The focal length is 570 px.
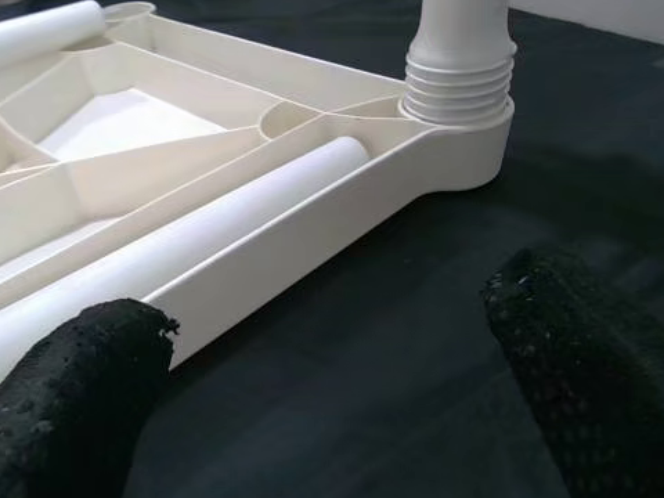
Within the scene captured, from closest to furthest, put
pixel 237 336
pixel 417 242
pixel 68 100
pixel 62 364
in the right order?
pixel 62 364 → pixel 237 336 → pixel 417 242 → pixel 68 100

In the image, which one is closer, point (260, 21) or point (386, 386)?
point (386, 386)

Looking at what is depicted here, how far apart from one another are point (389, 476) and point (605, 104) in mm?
256

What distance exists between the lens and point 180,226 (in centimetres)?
21.5

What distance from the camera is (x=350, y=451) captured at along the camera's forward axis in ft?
0.54

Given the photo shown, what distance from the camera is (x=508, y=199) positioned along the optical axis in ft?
0.83

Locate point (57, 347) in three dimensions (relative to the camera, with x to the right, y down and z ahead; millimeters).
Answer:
(-36, 13, 71)

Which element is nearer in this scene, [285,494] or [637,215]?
[285,494]

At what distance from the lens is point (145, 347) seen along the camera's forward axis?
86 millimetres

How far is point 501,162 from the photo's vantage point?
0.27 m

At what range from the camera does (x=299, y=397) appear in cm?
18.0

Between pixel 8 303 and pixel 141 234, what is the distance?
0.05m

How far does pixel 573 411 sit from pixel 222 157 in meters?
0.23

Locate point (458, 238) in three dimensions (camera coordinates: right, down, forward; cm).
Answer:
(5.1, -0.4, 23.6)

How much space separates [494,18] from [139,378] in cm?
20.8

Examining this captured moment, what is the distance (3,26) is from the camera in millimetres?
371

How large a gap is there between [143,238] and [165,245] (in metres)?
0.01

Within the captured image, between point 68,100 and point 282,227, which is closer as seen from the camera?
point 282,227

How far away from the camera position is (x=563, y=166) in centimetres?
27.1

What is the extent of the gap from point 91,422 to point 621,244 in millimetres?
213

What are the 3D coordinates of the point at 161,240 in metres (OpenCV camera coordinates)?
(-0.064, -0.003, 0.207)

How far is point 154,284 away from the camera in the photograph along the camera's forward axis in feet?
0.64

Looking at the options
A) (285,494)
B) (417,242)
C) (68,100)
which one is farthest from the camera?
(68,100)
